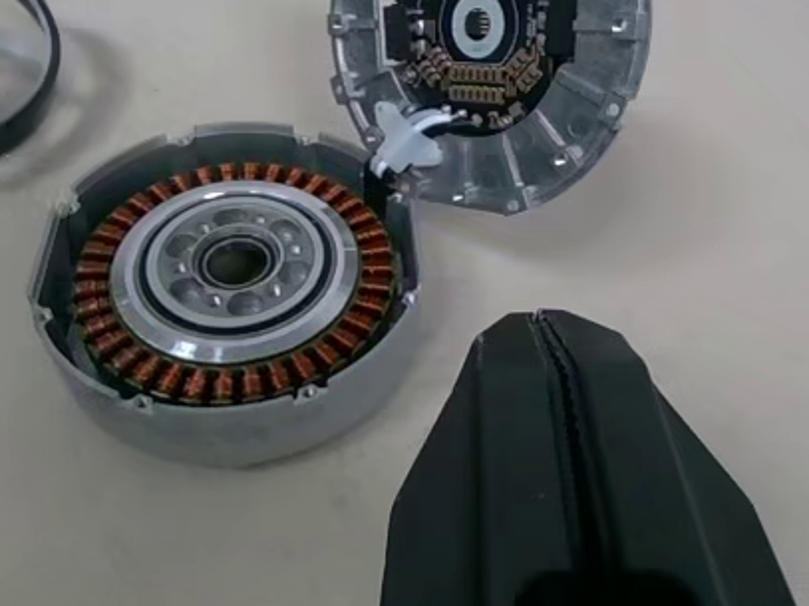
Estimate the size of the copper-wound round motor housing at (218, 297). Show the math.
Physical span: about 8.8 cm
Endpoints: (44, 341), (415, 248)
Apparent span = sqrt((415 - 44)^2 + (341 - 248)^2) = 382 px
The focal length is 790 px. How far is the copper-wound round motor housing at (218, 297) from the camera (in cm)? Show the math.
Depth = focal length * physical span / apparent span = 790 * 8.8 / 382 = 18.2 cm
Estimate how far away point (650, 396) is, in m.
0.07
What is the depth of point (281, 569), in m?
0.17
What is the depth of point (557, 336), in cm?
8.8
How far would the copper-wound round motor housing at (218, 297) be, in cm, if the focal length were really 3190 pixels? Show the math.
Depth = focal length * physical span / apparent span = 3190 * 8.8 / 382 = 73.5 cm
